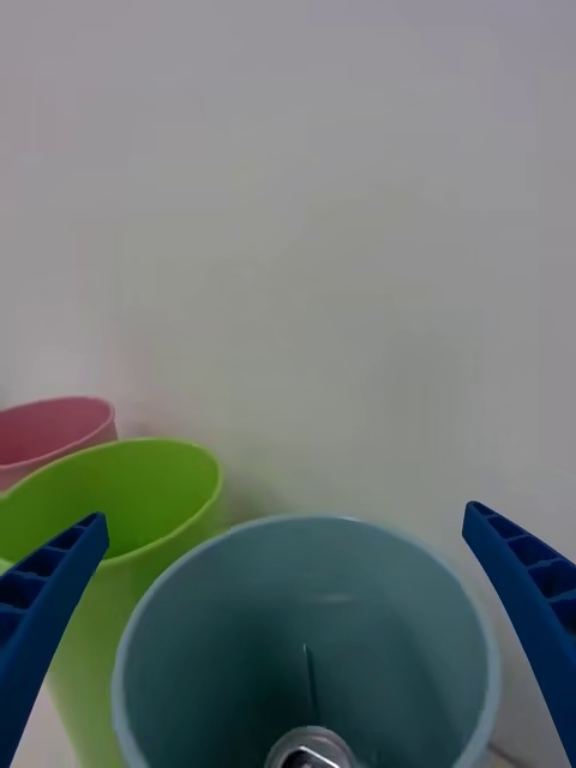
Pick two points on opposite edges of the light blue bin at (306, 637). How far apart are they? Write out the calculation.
Actual size ≈ 16.0 cm
Edges: (121, 642), (490, 642)
Apparent size = 490 - 121 = 369 px
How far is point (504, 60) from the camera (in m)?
0.216
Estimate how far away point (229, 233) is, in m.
0.356
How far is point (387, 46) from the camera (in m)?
0.246
